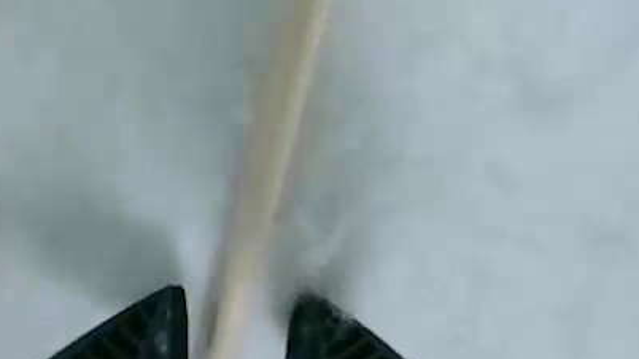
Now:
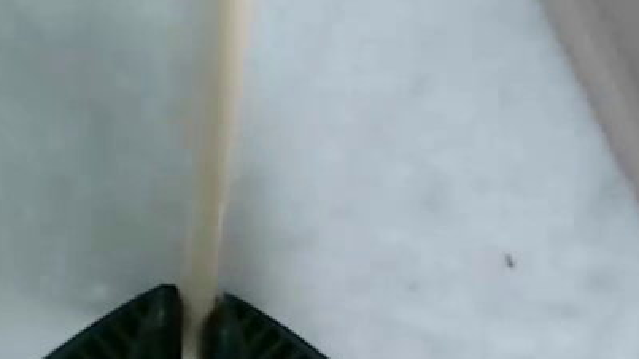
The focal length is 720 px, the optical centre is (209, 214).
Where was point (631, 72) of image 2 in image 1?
out of view
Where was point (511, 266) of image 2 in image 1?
out of view
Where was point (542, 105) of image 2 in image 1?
out of view
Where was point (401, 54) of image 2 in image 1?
out of view
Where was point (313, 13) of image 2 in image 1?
out of view
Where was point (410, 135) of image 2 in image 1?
out of view
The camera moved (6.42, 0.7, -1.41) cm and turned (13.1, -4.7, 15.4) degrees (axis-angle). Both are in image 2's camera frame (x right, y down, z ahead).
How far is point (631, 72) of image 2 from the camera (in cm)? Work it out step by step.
Same point in image 1: out of view, so can't triangulate
Estimated depth: about 10.8 cm
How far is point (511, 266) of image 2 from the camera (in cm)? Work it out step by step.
Same point in image 1: out of view, so can't triangulate
Estimated depth: about 12.4 cm
